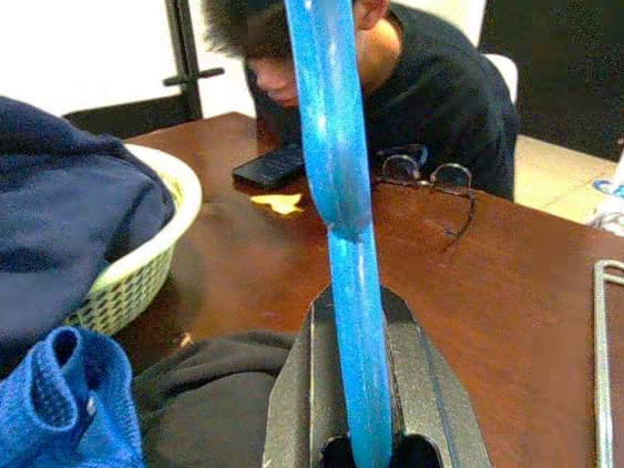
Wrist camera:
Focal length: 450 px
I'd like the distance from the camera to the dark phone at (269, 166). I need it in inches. 25.0
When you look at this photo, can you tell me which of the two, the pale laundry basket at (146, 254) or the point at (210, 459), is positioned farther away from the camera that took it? pale laundry basket at (146, 254)
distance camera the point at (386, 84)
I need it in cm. 57.6
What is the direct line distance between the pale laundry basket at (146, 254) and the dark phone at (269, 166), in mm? 337
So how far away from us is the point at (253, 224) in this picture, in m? 0.514
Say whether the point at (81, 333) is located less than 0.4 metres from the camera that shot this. Yes.
